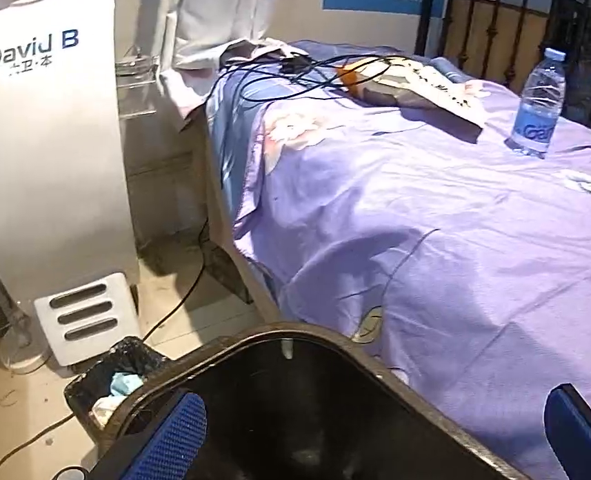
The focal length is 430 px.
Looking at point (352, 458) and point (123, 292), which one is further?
point (123, 292)

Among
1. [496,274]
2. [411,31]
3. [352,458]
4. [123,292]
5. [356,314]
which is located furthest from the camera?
[411,31]

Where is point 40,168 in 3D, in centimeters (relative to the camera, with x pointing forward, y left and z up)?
(71.2, 50.5, 14.4)

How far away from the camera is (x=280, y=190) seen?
1.797ft

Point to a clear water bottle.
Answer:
(541, 101)

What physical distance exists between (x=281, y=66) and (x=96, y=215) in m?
0.492

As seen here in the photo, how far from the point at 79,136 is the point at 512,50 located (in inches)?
48.69

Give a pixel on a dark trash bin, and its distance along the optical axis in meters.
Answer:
[509, 476], 0.207 meters

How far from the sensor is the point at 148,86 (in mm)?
880

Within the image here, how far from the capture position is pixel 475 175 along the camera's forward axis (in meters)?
0.473

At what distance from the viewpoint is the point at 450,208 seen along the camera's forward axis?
0.387 m

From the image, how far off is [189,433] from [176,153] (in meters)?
1.341

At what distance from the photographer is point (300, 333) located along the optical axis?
317 millimetres

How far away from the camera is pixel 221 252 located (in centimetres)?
129.1

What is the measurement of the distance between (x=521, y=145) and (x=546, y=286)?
0.410m

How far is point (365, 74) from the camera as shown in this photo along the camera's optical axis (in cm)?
65.0

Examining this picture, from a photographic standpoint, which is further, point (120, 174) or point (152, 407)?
point (120, 174)

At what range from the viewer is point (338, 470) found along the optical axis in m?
0.361

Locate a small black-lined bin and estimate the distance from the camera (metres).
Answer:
(109,394), 0.677 metres

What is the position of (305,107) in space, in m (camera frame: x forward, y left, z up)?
(0.627, -0.011, 0.202)
